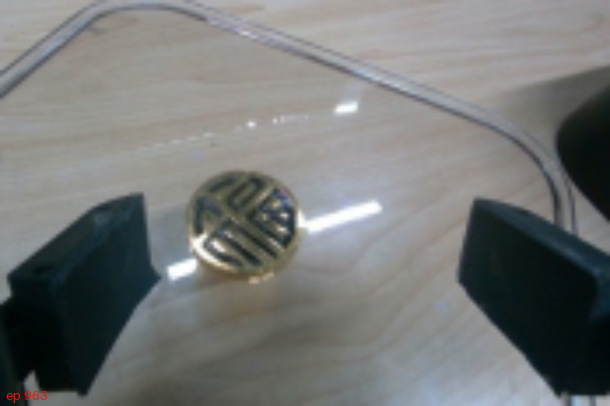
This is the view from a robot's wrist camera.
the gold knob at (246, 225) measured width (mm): 32
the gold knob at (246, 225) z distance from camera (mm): 101
